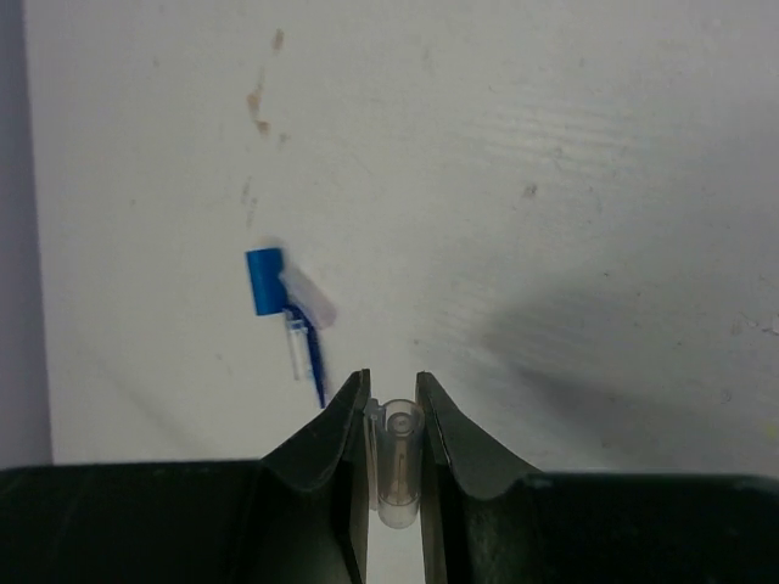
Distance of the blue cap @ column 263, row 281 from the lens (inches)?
8.7 in
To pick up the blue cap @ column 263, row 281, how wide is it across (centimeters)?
1.3 cm
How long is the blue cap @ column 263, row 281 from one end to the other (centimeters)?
3.1 cm
